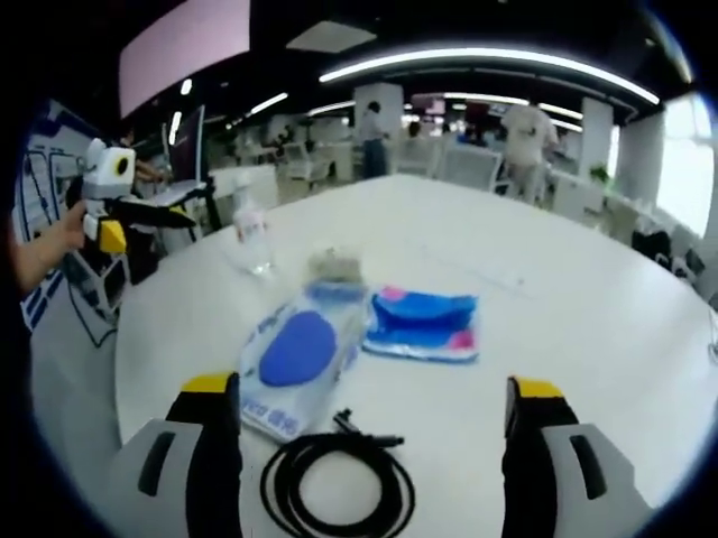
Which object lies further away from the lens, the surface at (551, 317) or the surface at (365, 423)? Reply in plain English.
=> From the camera's viewpoint, the farther of the surface at (551, 317) and the surface at (365, 423) is the surface at (551, 317).
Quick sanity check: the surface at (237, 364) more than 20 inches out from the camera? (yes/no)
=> No
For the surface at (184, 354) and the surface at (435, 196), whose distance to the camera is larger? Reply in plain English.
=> Ranking the surface at (184, 354) and the surface at (435, 196) by depth, the farther comes out as the surface at (435, 196).
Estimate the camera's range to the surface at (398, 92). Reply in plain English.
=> From where the picture was taken, the surface at (398, 92) is about 177.1 inches away.
